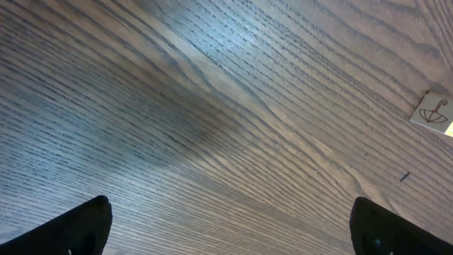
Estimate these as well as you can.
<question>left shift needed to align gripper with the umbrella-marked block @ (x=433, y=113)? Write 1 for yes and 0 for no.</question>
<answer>0</answer>
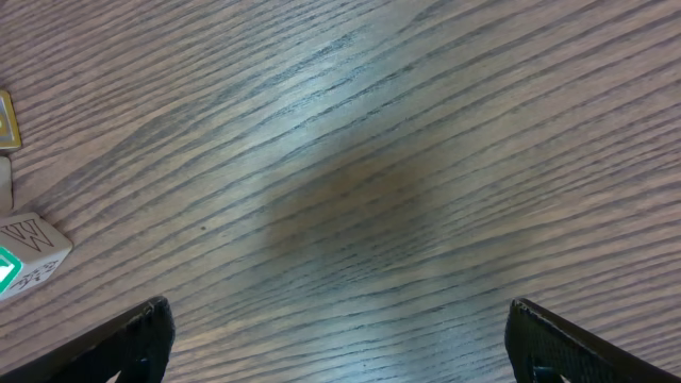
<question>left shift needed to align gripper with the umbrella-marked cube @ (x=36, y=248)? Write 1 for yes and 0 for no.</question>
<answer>1</answer>
